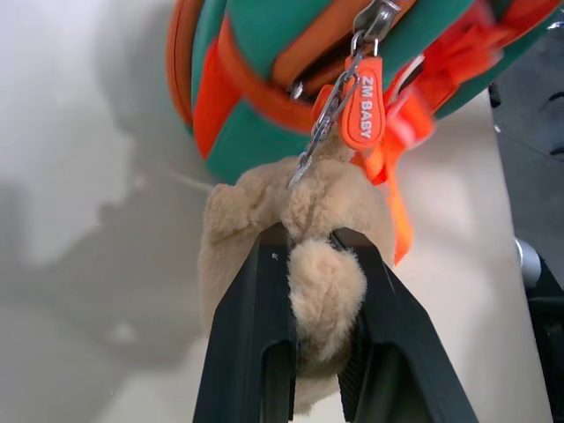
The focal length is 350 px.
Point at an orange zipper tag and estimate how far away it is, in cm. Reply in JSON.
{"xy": [363, 123], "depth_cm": 8.9}
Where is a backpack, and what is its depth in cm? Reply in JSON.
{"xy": [288, 70], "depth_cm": 11.8}
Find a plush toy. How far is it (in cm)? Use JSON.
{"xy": [333, 197], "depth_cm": 9.2}
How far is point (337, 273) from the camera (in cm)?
6.6
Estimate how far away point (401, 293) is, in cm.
6.5
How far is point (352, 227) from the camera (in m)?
0.09
